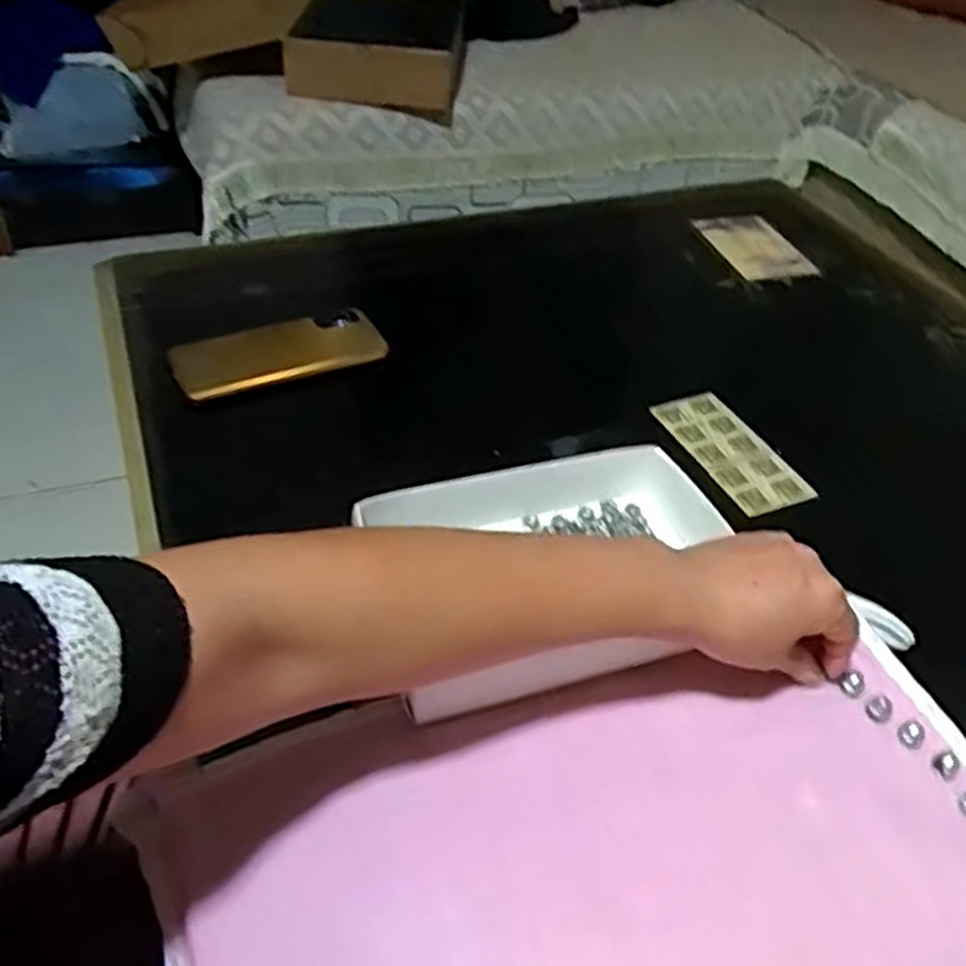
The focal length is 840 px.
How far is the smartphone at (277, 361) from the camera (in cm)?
63.2
